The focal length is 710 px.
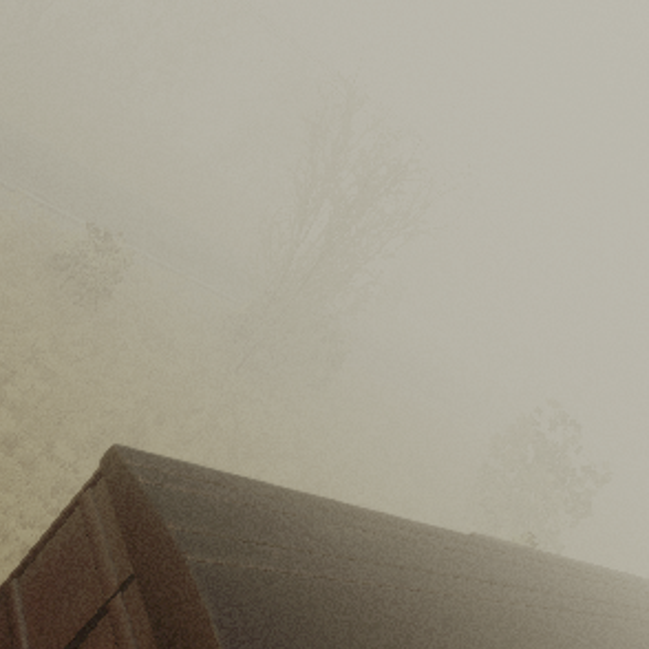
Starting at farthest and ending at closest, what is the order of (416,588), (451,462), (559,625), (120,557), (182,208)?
(182,208) > (451,462) > (559,625) > (416,588) > (120,557)

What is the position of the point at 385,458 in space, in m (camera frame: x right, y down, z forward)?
(2.44, 4.62, 27.12)

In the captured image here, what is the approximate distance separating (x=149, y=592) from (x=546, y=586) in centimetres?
601

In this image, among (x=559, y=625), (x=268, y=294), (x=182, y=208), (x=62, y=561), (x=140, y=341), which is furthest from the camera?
(x=182, y=208)

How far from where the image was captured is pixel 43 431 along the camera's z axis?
1533cm

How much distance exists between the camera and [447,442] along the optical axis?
34.6 meters

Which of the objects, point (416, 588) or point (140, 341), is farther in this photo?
point (140, 341)

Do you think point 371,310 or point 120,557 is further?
point 371,310

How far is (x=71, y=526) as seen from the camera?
6.02m

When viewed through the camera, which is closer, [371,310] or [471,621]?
[471,621]

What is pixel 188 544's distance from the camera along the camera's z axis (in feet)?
17.0

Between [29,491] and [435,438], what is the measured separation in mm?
22255

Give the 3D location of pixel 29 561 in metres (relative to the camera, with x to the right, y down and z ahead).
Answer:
(-2.10, 1.66, 6.17)

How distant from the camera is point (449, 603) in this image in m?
6.94

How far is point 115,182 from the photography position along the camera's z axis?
34759 millimetres

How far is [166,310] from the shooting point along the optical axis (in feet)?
81.6

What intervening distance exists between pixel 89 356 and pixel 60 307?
2.17 m

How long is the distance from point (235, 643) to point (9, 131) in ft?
96.0

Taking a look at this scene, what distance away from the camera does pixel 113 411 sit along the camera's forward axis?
18456 millimetres
